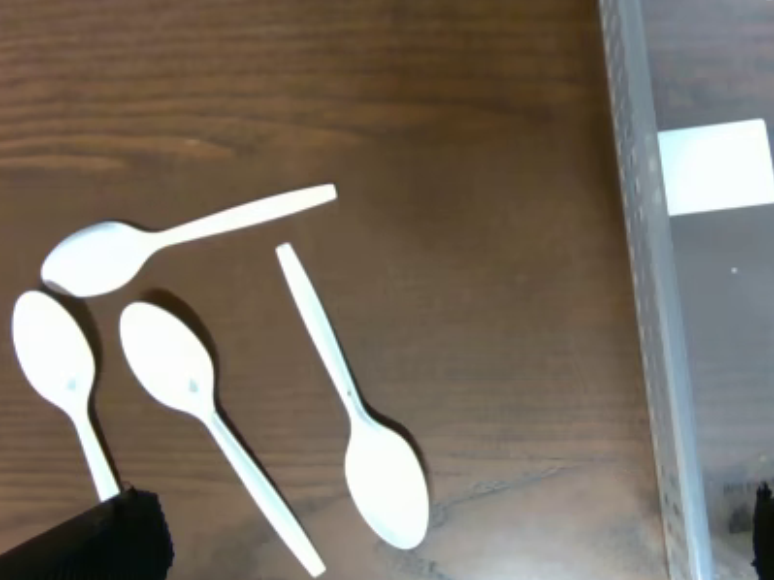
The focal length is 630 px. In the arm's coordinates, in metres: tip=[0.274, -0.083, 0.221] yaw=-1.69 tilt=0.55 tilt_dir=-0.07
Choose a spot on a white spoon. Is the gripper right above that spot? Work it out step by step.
White spoon: at (165, 352)
Spot straight below the gripper: (462, 412)
Gap right in the picture ≈ -0.155 m
Gap up in the picture ≈ 0.029 m
Picture right, in the arm's axes = (cos(yaw), sin(yaw)) = (cos(-1.69), sin(-1.69)) = (-0.119, -0.993)
Picture up, in the arm's axes = (-sin(yaw), cos(yaw)) = (0.993, -0.119)
Move = gap right × picture right + gap up × picture up = -0.155 × (-0.119, -0.993) + 0.029 × (0.993, -0.119) = (0.047, 0.150) m
New position = tip + move = (0.274, -0.083) + (0.047, 0.150) = (0.321, 0.067) m
Distance to move = √(0.047² + 0.150²) = 0.157 m
Lined up (within 0.02 m)? 0.157 ≥ 0.02, so no
